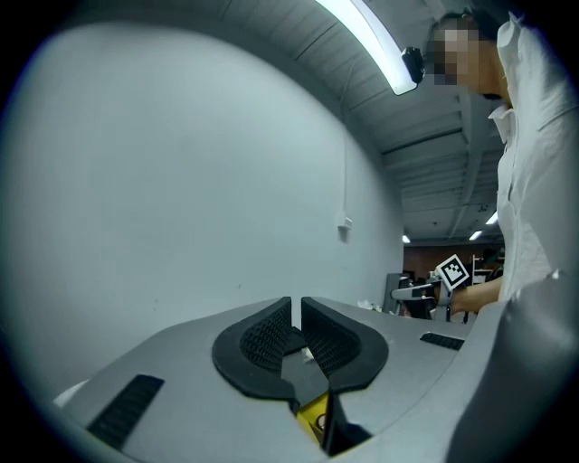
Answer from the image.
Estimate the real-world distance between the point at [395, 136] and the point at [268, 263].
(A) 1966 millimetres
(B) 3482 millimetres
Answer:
(A) 1966 millimetres
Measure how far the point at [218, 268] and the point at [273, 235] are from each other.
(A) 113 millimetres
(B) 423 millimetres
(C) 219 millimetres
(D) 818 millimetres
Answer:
(C) 219 millimetres
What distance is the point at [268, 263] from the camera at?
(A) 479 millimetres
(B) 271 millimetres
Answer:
(A) 479 millimetres
